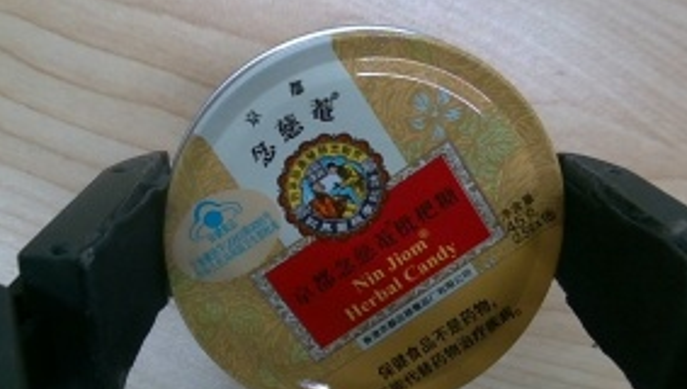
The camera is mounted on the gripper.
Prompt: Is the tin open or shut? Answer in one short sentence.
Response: The tin is shut.

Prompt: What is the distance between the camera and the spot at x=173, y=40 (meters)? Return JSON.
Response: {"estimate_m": 0.115}

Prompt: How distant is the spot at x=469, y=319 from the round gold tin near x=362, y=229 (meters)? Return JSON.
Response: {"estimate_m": 0.024}

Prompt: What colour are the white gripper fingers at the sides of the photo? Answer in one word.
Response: Black

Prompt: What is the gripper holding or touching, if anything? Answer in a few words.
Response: a round gold candy tin

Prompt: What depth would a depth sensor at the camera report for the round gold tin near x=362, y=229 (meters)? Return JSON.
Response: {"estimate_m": 0.077}

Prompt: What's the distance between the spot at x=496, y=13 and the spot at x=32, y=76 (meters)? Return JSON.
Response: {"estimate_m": 0.107}

